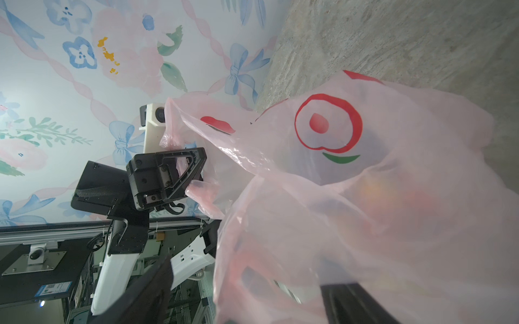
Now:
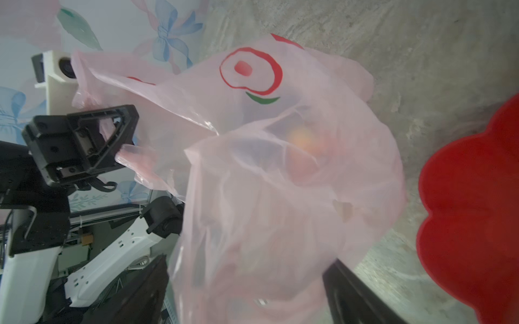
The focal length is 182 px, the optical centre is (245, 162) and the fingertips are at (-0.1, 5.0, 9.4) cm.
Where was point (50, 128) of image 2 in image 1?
[143, 164]
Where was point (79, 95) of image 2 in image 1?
[165, 138]
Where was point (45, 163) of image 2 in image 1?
[137, 192]
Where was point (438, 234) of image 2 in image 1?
out of view
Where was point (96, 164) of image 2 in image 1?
[170, 195]
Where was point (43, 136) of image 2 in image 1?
[138, 170]
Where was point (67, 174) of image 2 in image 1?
[149, 201]
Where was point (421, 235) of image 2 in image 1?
out of view
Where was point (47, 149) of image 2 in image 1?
[139, 181]
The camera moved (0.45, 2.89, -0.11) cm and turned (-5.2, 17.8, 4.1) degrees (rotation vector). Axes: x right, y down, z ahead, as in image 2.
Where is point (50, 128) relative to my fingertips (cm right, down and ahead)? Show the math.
Match in image 1: (143, 164)
Lens distortion: small, but non-square pixels can throw off triangulation
Depth by eye ~ 19.7 cm
Right of the camera ~ -21.1 cm
Down from the camera ~ -3.5 cm
Offset = (right, down, depth) - fingertips = (-21.1, -3.5, 19.7) - (-0.1, 5.0, 9.4) = (-21.0, -8.5, 10.3) cm
Would closing now pinch that exact spot? no
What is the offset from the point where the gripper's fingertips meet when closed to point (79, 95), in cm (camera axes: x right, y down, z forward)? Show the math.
Match in image 1: (165, 138)
Lens distortion: small, but non-square pixels can throw off triangulation
Depth by eye ~ 21.7 cm
Right of the camera ~ -19.7 cm
Down from the camera ~ -7.5 cm
Offset = (right, down, depth) - fingertips = (-19.7, -7.5, 21.7) - (-0.1, 5.0, 9.4) = (-19.6, -12.5, 12.3) cm
Would closing now pinch that exact spot? no
